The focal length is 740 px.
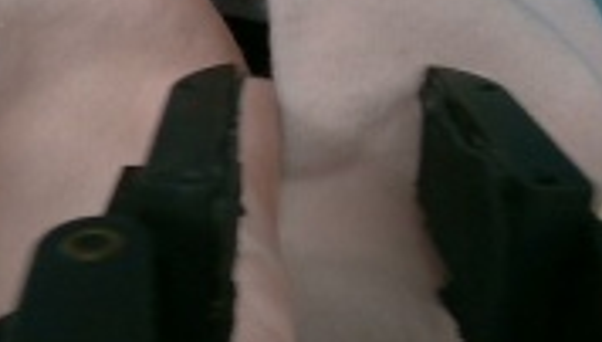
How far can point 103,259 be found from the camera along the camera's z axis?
2.63 inches

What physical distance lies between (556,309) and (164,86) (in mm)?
73

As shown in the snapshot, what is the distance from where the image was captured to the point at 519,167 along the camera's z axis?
76mm

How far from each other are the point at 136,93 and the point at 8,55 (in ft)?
0.088

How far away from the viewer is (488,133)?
8.2 centimetres

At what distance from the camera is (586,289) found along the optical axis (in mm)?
71

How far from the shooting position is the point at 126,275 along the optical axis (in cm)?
6.5

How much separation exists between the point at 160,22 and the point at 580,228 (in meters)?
0.074

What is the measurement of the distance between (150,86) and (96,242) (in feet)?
0.194

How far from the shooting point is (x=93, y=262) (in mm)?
66

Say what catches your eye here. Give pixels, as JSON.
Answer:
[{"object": "pink sock", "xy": [380, 45]}]

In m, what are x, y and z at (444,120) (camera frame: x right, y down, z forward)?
(0.017, -0.006, 0.090)

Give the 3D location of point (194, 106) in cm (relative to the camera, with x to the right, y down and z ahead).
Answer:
(-1.3, -0.8, 8.7)

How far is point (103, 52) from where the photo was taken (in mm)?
115

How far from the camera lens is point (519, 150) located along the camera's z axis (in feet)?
0.259
